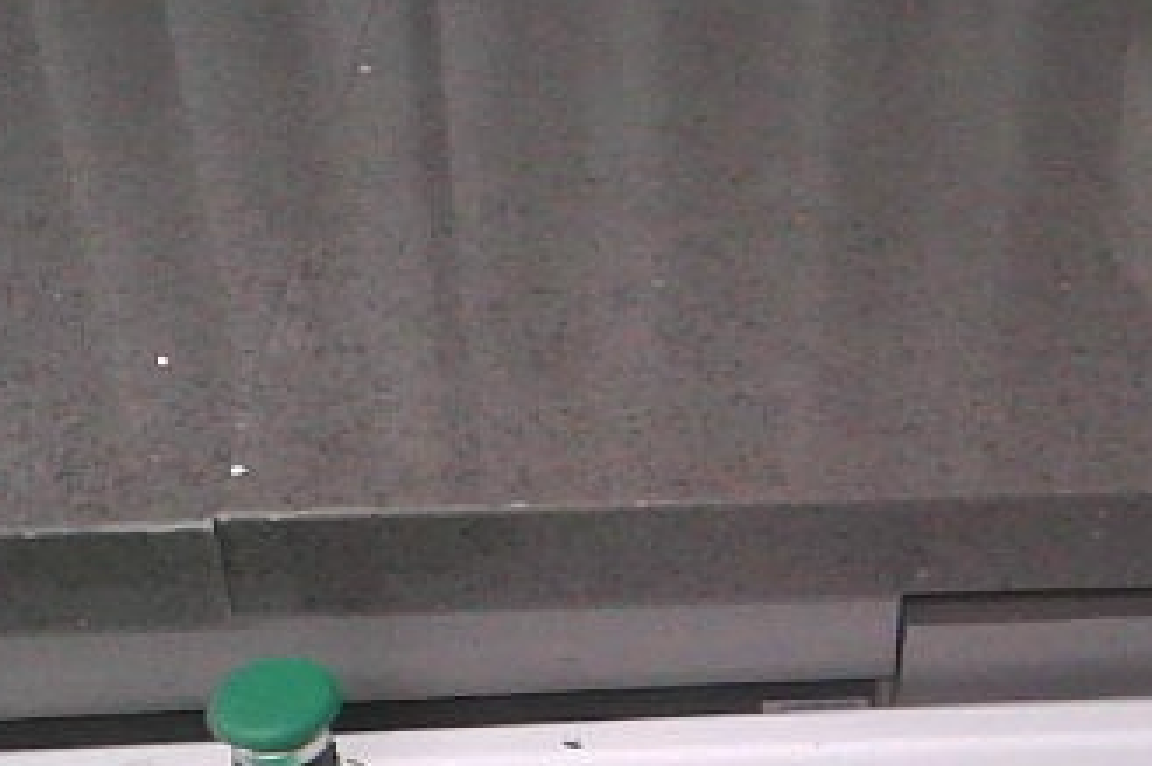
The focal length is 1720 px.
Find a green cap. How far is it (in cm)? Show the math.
Position in the image: (278, 704)
Opposite edges: (211, 704), (341, 704)
Apparent size = 341 - 211 = 130 px
True size ≈ 3.8 cm
Depth = focal length * true size / apparent size = 1720 * 3.8 / 130 = 50.3 cm
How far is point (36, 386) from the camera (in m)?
0.63
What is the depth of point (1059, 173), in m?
0.80
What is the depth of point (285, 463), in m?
0.58
